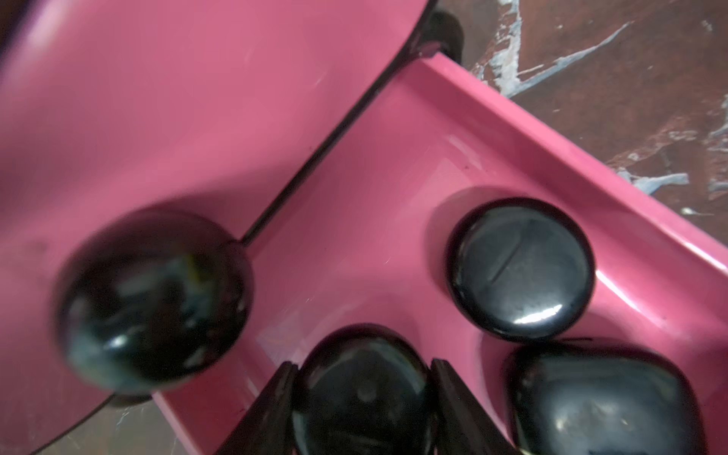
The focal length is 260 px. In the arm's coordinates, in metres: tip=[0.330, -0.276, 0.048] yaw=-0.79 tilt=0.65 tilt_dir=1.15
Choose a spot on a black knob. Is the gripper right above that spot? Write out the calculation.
Black knob: at (519, 251)
Where the gripper would land: (363, 370)
Gap right in the image ≈ 0.055 m
Gap up in the image ≈ 0.041 m
Image right, in the arm's axes = (cos(yaw), sin(yaw)) = (cos(-0.79), sin(-0.79)) = (0.704, -0.710)
Image up, in the arm's axes = (-sin(yaw), cos(yaw)) = (0.710, 0.704)
Move = gap right × image right + gap up × image up = 0.055 × (0.704, -0.710) + 0.041 × (0.710, 0.704) = (0.068, -0.010) m
New position = tip + move = (0.330, -0.276) + (0.068, -0.010) = (0.398, -0.286) m
Distance to move = √(0.068² + (-0.010)²) = 0.069 m
Lined up (within 0.02 m)? 0.069 ≥ 0.02, so no
